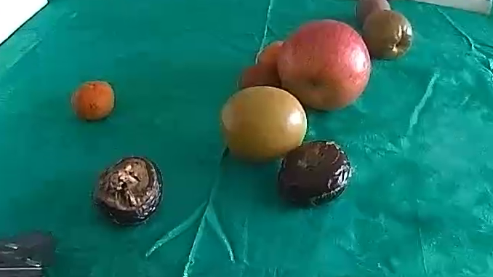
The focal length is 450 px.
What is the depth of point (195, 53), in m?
0.388
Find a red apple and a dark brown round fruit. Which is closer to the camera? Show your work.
Red apple: pixel (325, 64), depth: about 29.1 cm
Dark brown round fruit: pixel (317, 169), depth: about 24.1 cm
Compare the depths: 24.1 < 29.1
Closer to the camera: dark brown round fruit
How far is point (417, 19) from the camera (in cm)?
51.0
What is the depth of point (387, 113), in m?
0.336
